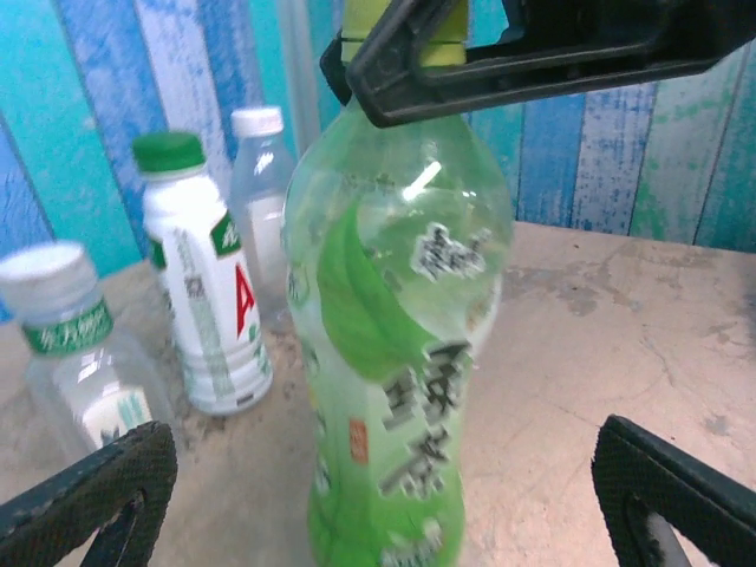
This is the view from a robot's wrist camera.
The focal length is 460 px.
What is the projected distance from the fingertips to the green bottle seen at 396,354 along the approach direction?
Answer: 2.9 centimetres
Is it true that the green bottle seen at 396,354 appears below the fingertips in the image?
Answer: no
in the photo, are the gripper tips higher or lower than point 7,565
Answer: higher
